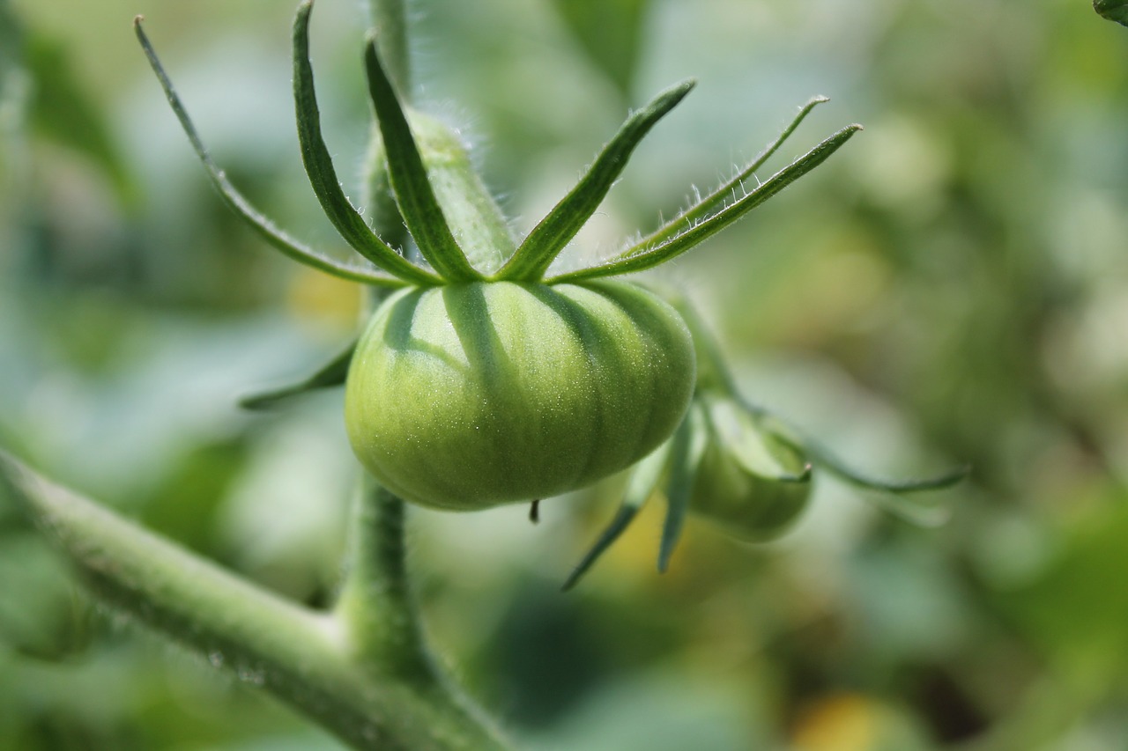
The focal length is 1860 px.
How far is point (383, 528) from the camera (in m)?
0.19
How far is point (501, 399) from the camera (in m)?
0.16
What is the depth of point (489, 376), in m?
0.16
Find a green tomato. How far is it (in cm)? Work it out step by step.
Location: (515, 389)
Endpoints: (345, 413), (693, 362)
Size in pixels = √((693 - 345)² + (413 - 362)²) = 352 px
True size ≈ 3.0 cm
Distance = focal length × true size / size in pixels = 1860 × 3.0 / 352 = 15.9 cm
